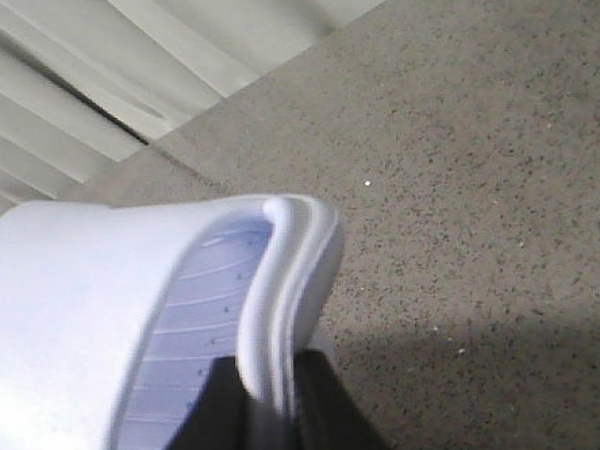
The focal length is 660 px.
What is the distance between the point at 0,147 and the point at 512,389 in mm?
1055

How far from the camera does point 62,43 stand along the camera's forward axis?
804 mm

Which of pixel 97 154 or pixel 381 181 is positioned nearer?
pixel 381 181

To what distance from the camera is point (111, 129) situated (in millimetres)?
996

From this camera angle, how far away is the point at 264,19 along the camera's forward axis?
0.703 metres

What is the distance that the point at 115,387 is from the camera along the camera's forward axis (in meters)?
0.133

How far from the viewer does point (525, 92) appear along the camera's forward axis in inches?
16.10

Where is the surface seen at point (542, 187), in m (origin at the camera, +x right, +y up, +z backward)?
(0.127, 0.020, -0.356)

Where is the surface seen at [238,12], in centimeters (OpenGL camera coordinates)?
(-6.6, 22.6, -70.4)

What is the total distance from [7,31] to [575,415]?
0.824 meters

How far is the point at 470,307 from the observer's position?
34.7cm

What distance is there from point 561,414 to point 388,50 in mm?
372

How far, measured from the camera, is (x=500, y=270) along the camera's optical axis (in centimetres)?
34.6

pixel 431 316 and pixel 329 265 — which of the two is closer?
pixel 329 265

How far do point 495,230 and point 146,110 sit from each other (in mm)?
669

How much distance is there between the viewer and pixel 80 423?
0.134m

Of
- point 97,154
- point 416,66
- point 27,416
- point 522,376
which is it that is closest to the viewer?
point 27,416

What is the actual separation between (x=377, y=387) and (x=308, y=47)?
0.452 m

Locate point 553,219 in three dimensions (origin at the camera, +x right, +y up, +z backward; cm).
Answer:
(12.6, 0.3, -33.9)

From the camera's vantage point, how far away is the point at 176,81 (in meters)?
0.839

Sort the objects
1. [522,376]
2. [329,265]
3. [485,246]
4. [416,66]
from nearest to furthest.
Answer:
[329,265], [522,376], [485,246], [416,66]

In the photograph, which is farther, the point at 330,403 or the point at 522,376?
the point at 522,376

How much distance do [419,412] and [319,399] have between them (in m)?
0.256
